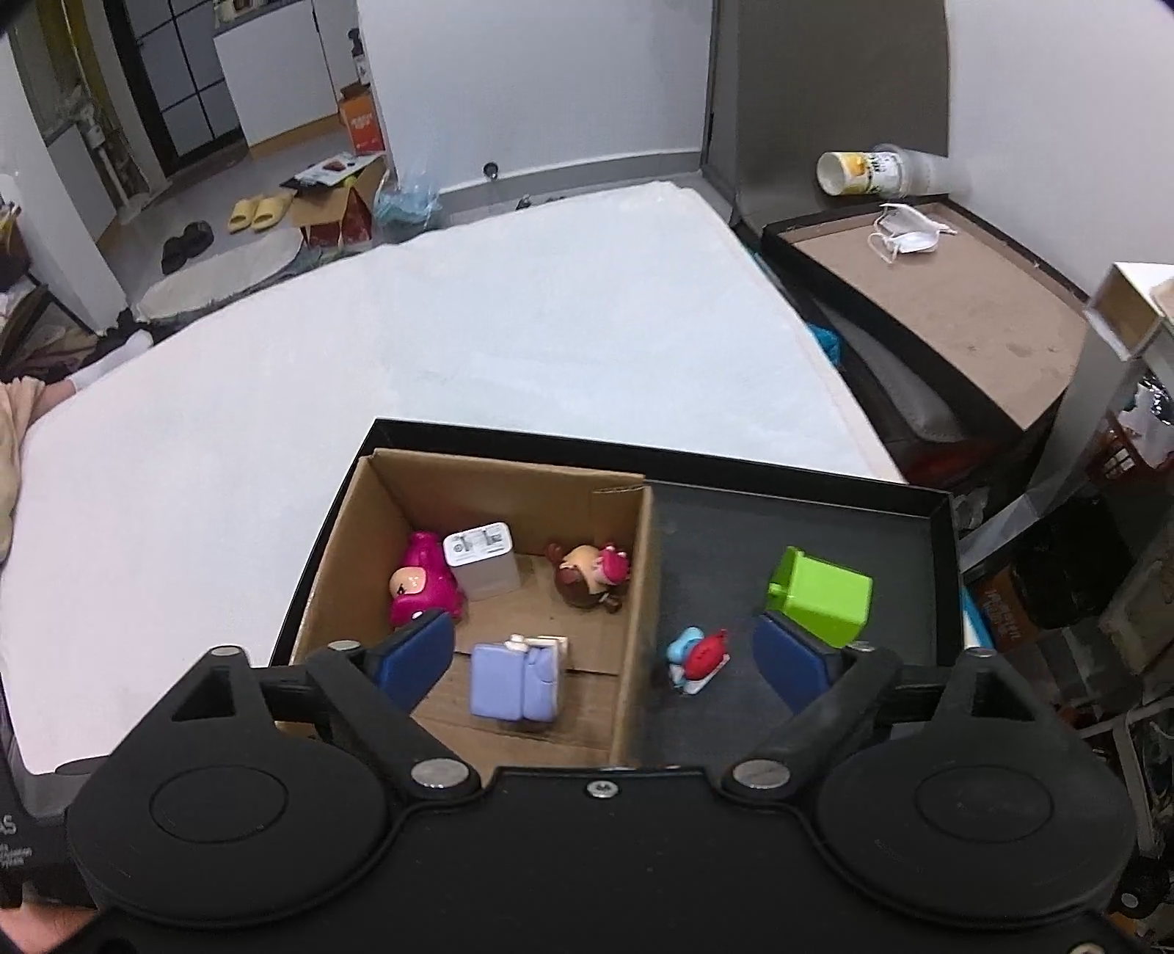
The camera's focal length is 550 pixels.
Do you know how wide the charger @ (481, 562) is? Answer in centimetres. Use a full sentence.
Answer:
The charger @ (481, 562) is approximately 3.2 cm in width.
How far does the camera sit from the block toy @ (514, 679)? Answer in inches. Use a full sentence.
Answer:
The camera is separated from the block toy @ (514, 679) by 9.6 in.
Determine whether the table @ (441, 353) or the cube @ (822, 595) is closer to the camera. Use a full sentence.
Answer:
Of the two, the table @ (441, 353) and the cube @ (822, 595), the one nearest the camera is the cube.
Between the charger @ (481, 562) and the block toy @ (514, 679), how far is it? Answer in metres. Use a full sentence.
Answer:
The distance separating the block toy @ (514, 679) and the charger @ (481, 562) is roughly 0.064 m.
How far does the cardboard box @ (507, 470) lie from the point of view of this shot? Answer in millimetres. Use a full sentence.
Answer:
The distance from the camera to the cardboard box @ (507, 470) is 255 mm.
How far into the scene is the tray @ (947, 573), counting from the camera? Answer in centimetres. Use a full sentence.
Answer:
In camera coordinates, the tray @ (947, 573) has a depth of 28.6 cm.
